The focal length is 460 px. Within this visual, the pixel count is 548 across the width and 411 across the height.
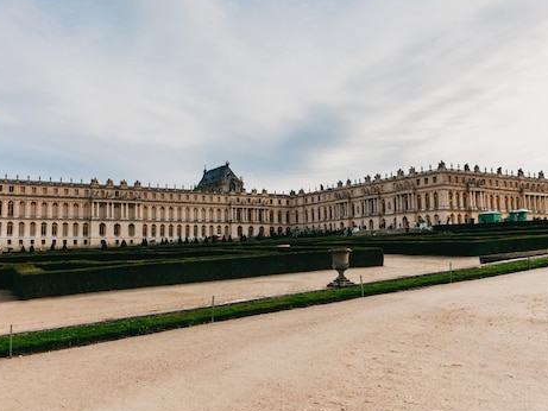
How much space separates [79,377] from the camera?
7.46 metres

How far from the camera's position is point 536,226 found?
147 ft

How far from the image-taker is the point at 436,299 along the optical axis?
13.2 metres

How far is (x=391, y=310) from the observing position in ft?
39.2

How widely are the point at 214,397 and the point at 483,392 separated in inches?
142

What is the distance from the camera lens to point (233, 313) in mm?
12151

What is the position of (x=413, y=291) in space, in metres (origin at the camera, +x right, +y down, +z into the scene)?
(4.44, 2.77, 15.22)

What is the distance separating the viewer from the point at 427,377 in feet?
22.9

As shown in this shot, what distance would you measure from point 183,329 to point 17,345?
3.60 metres

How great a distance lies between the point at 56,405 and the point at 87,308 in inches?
334

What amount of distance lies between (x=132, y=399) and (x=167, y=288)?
12240 millimetres

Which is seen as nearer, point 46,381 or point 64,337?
point 46,381

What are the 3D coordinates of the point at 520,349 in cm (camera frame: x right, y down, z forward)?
(419, 247, 825)

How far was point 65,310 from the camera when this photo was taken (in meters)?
13.8

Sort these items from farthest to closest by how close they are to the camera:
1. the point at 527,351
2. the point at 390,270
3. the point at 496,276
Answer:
1. the point at 390,270
2. the point at 496,276
3. the point at 527,351

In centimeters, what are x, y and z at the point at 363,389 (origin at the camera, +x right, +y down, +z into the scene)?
(123, 256, 656)

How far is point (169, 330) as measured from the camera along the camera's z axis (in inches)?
431

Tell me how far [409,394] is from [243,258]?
1503 centimetres

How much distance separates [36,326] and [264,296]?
6.73 m

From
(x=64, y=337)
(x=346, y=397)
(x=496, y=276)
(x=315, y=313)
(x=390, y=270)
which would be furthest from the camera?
(x=390, y=270)

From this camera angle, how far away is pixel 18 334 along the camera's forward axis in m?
10.2

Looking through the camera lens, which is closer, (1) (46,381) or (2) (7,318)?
(1) (46,381)

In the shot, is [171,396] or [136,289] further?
[136,289]
